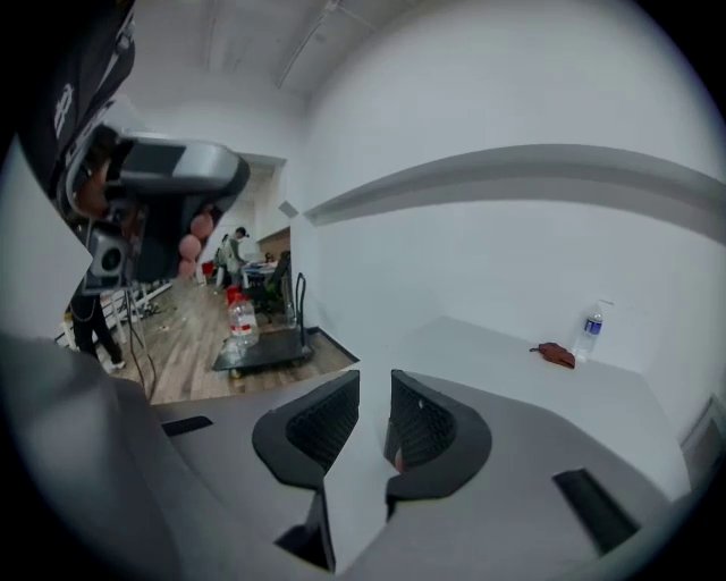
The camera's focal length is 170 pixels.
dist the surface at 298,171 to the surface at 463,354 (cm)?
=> 178.1 centimeters.
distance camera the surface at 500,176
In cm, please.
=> 44.9 centimeters.
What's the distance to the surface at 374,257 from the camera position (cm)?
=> 100.5 centimeters.
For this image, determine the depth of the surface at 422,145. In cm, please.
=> 53.6 centimeters.
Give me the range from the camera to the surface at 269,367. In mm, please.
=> 1182 millimeters.
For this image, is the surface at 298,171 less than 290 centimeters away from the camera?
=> Yep.
